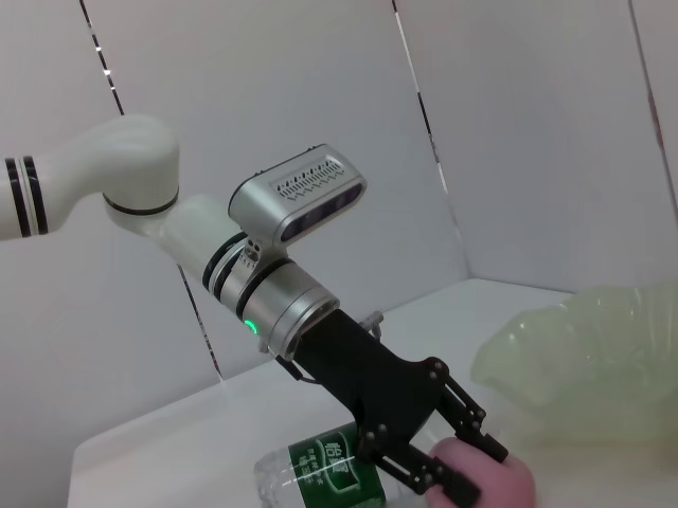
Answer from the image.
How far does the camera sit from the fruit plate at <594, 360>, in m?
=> 0.537
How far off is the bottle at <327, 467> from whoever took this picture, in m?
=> 0.426
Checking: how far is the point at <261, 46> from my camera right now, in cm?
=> 85.2
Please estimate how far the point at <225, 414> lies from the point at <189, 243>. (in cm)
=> 35.1
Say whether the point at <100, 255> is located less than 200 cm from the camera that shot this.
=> Yes.
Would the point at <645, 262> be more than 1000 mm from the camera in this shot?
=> No.
